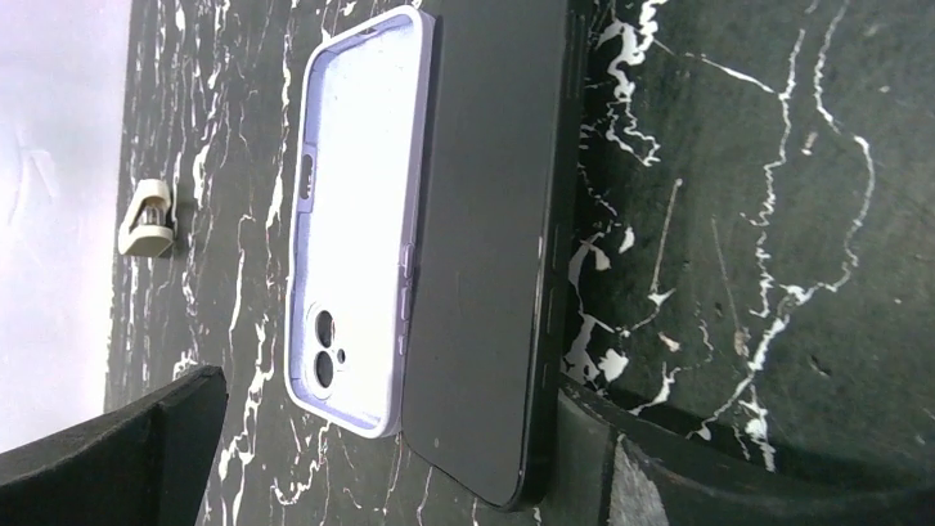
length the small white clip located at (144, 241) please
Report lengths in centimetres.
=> 5.9 cm.
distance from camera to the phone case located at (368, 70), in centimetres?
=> 21.6 cm.
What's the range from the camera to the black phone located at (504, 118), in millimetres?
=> 147 mm.
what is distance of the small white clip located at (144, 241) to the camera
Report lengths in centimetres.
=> 41.6 cm.
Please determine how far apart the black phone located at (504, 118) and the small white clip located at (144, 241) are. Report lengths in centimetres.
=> 34.9 cm.
